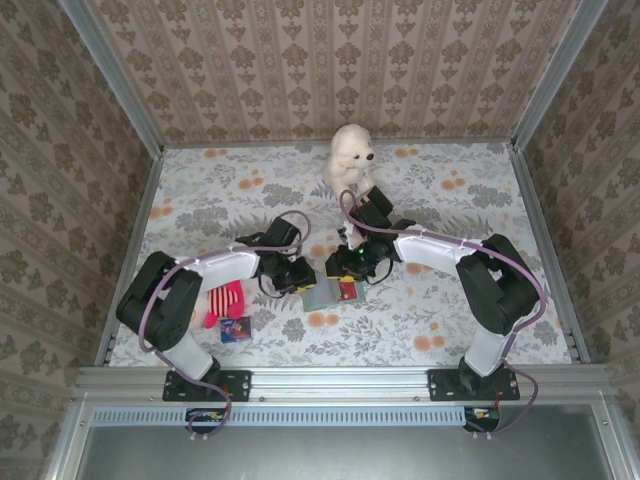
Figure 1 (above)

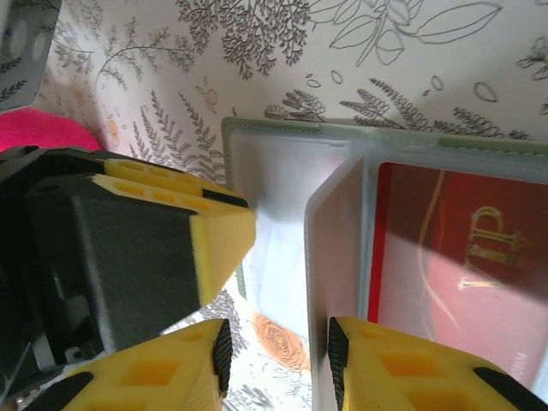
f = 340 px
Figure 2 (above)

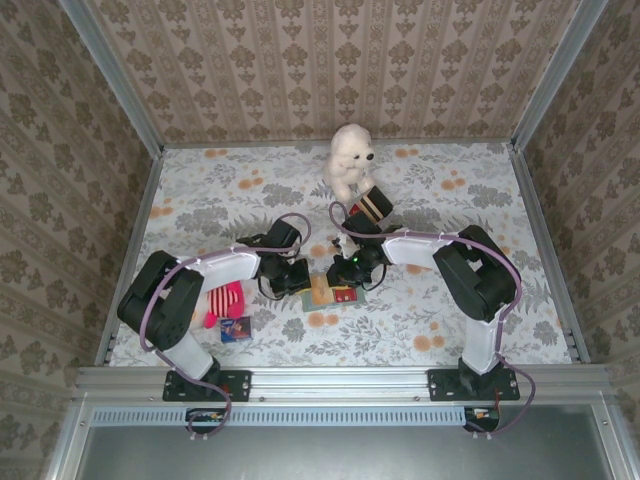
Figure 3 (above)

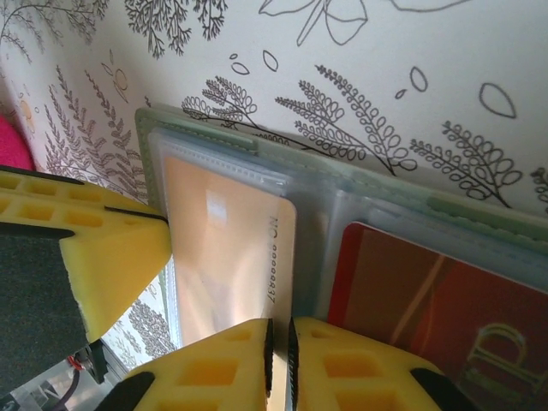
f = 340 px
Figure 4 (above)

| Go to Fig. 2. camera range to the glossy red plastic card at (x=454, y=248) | 10.4 cm |
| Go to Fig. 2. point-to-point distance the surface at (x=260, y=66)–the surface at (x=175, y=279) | 9.2 cm |
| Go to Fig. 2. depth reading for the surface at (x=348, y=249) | 11.2 cm |
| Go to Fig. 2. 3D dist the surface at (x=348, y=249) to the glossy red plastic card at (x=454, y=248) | 3.3 cm |
